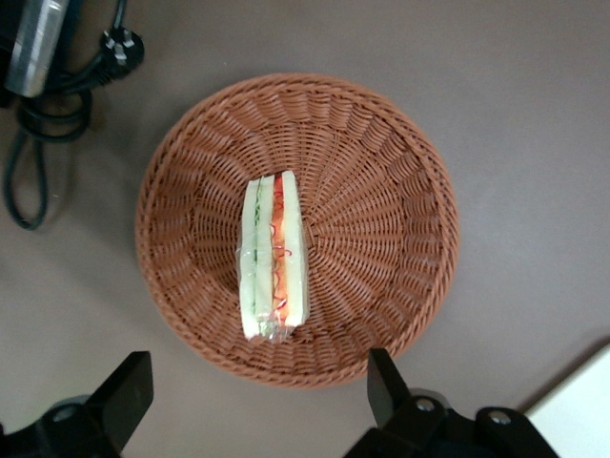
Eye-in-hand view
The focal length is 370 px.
### Can you tell how far the point at (386, 81) is from the camera?
Options: 497 mm | 354 mm | 253 mm
354 mm

### How much is the distance from the sandwich @ (274, 258) to the basket @ (295, 229)?
Options: 144 mm | 31 mm | 67 mm
31 mm

### What is the depth value of the sandwich @ (274, 258)?
Options: 300 mm | 154 mm
300 mm

### Estimate the true distance between the point at (477, 317) and the point at (480, 203).
Options: 67 mm | 125 mm
125 mm

### Judge whether the basket @ (295, 229) lies more than 100 mm away from the camera.
Options: No | Yes
Yes

### What's the range from the camera to the point at (455, 343)?
Options: 411 mm | 209 mm
411 mm

### Next: the point at (442, 52) or the point at (142, 282), which is closer to the camera?
Options: the point at (142, 282) | the point at (442, 52)
the point at (442, 52)

